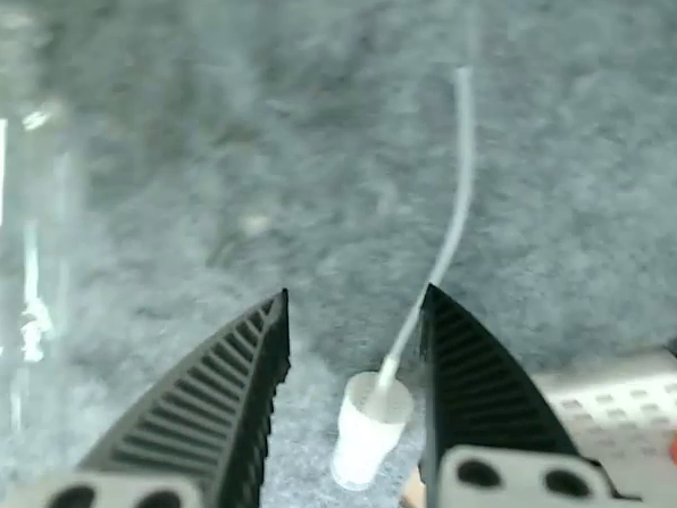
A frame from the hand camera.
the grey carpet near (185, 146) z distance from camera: 0.14 meters
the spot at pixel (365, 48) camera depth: 0.13 meters
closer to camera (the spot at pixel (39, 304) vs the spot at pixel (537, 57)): The spot at pixel (537, 57)
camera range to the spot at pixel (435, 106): 0.14 meters
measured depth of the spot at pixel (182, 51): 0.13 meters
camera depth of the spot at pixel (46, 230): 0.15 meters
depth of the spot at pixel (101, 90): 0.13 meters
